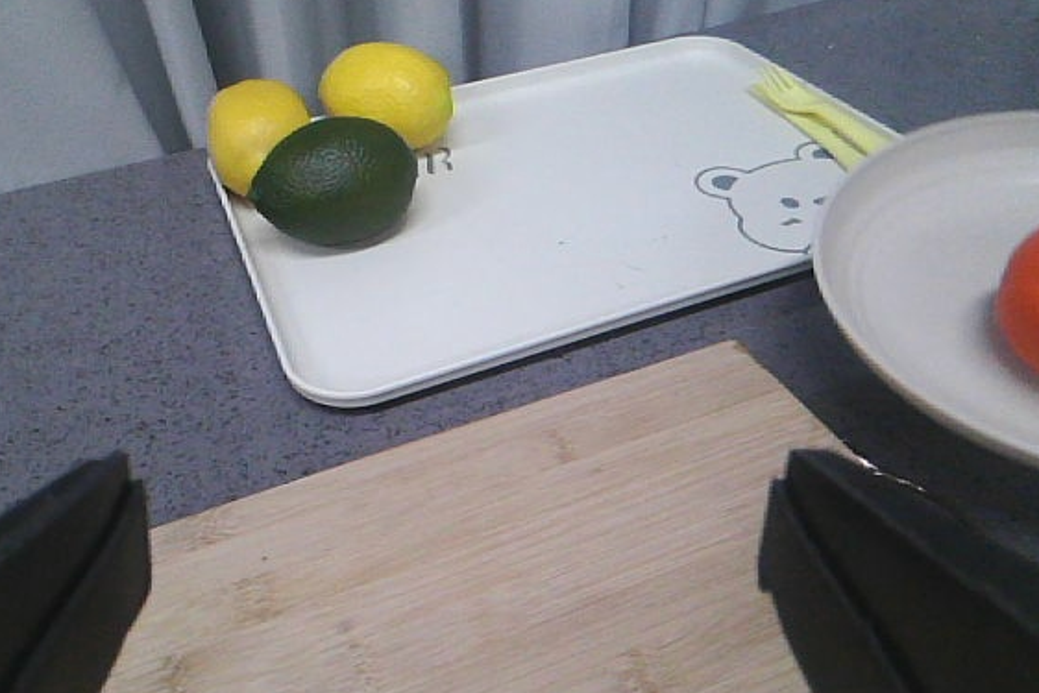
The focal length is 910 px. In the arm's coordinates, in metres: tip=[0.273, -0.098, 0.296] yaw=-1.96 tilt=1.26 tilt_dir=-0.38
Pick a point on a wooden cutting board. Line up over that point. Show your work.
Wooden cutting board: at (513, 595)
Spot straight below the gripper: below the image
Gap right in the image ~ 0.022 m
Gap up in the image ~ 0.105 m
Image right, in the arm's axes = (cos(yaw), sin(yaw)) = (cos(-1.96), sin(-1.96)) = (-0.379, -0.925)
Image up, in the arm's axes = (-sin(yaw), cos(yaw)) = (0.925, -0.379)
Move = gap right * image right + gap up * image up = 0.022 * (-0.379, -0.925) + 0.105 * (0.925, -0.379) = (0.089, -0.060) m
New position = tip + move = (0.273, -0.098) + (0.089, -0.060) = (0.362, -0.158) m
Length of the move = sqrt(0.089**2 + (-0.060)**2) = 0.107 m
Lined up already (within 0.02 m)? 0.107 >= 0.02, so no
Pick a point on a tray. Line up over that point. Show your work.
Tray: at (614, 189)
Spot straight below the gripper: below the image
Gap right in the image ~ 0.094 m
Gap up in the image ~ 0.376 m
Image right, in the arm's axes = (cos(yaw), sin(yaw)) = (cos(-1.96), sin(-1.96)) = (-0.379, -0.925)
Image up, in the arm's axes = (-sin(yaw), cos(yaw)) = (0.925, -0.379)
Move = gap right * image right + gap up * image up = 0.094 * (-0.379, -0.925) + 0.376 * (0.925, -0.379) = (0.312, -0.229) m
New position = tip + move = (0.273, -0.098) + (0.312, -0.229) = (0.585, -0.327) m
Length of the move = sqrt(0.312**2 + (-0.229)**2) = 0.387 m
Lined up already (within 0.02 m)? 0.387 >= 0.02, so no
